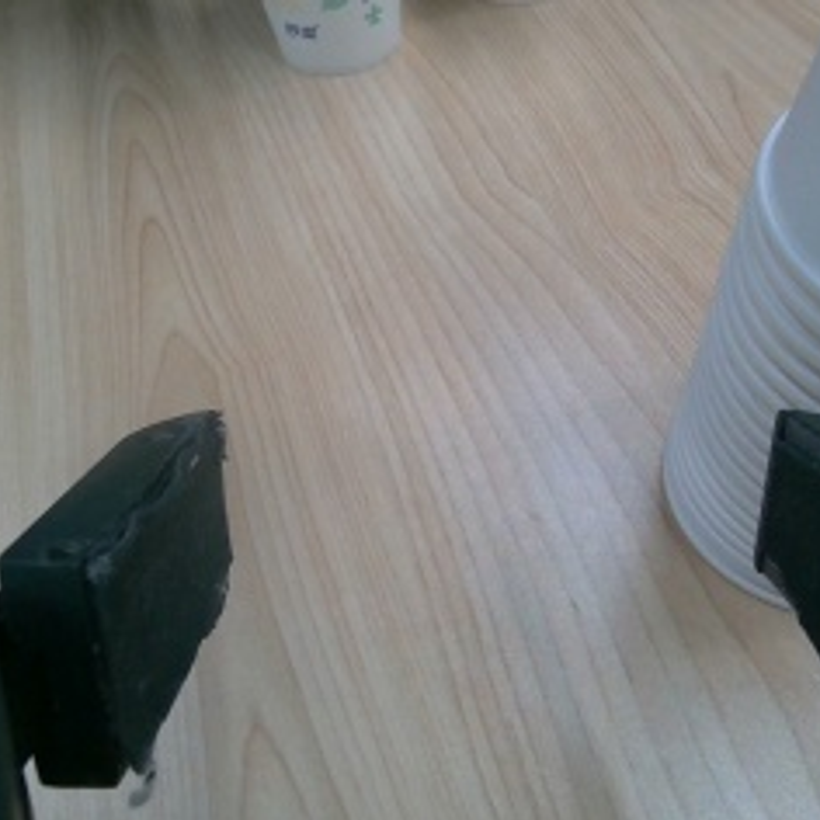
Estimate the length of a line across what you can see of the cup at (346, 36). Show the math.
Real size ~ 5.0 cm
Edge pixels: (276, 36), (397, 36)
Size in pixels = 397 - 276 = 121 px
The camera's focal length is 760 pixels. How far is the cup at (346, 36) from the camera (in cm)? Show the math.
Distance = focal length * real size / size in pixels = 760 * 5.0 / 121 = 31.4 cm
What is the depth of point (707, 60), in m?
0.297
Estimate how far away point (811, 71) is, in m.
0.110
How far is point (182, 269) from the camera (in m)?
0.260
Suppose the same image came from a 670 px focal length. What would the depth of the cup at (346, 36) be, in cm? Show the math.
Distance = focal length * real size / size in pixels = 670 * 5.0 / 121 = 27.7 cm
